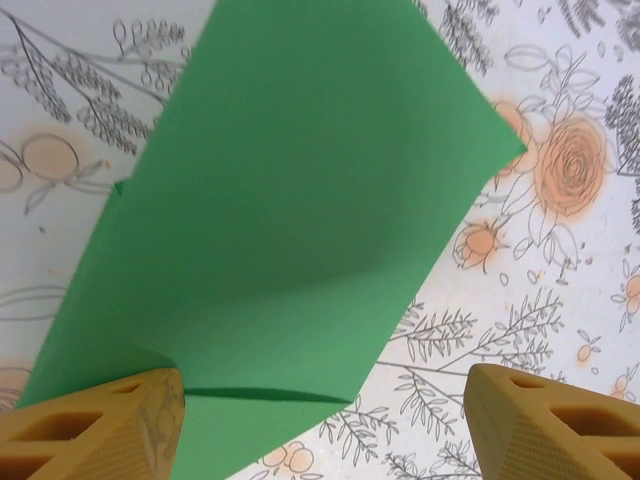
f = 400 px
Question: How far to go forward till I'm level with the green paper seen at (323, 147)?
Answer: 1.3 inches

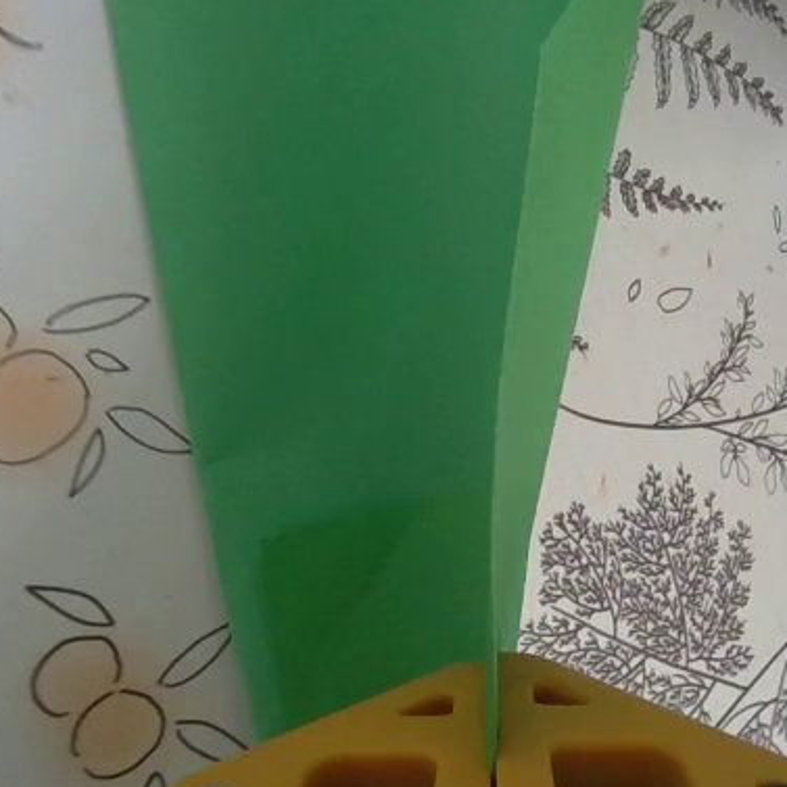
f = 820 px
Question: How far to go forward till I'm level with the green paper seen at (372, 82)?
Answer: 1.9 inches

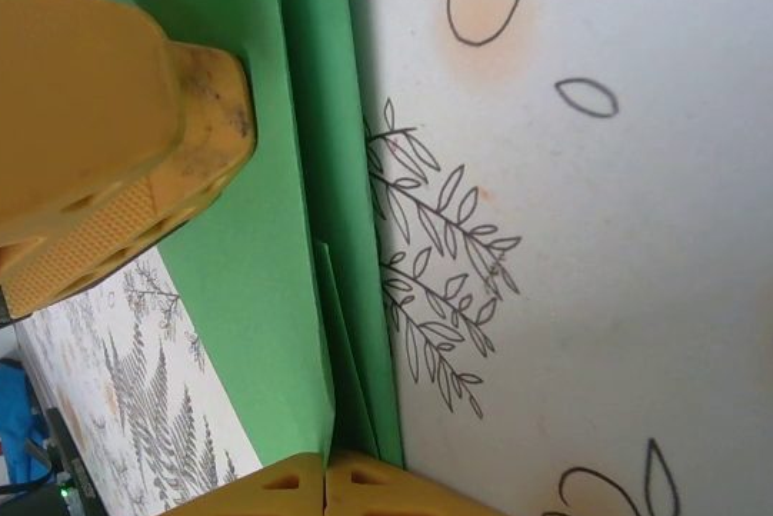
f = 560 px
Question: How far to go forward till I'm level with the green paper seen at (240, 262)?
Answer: 1.0 inches

